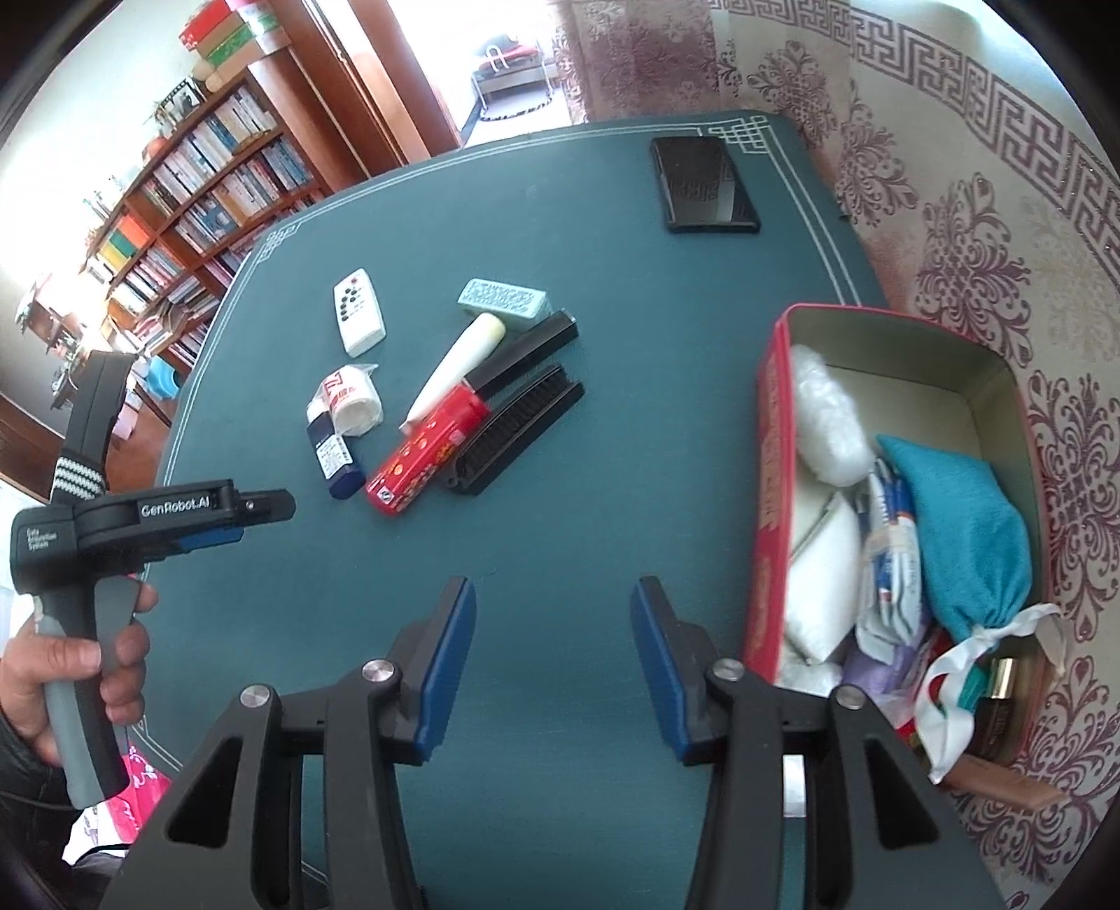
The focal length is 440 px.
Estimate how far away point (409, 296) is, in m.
0.346
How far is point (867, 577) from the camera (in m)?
0.154
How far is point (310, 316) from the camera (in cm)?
38.4
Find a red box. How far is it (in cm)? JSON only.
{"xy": [911, 374], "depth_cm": 19.8}
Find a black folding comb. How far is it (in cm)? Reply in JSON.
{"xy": [542, 400], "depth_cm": 25.8}
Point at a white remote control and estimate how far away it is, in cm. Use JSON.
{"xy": [355, 302], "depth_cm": 34.5}
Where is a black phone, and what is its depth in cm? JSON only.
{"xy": [701, 187], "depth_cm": 29.6}
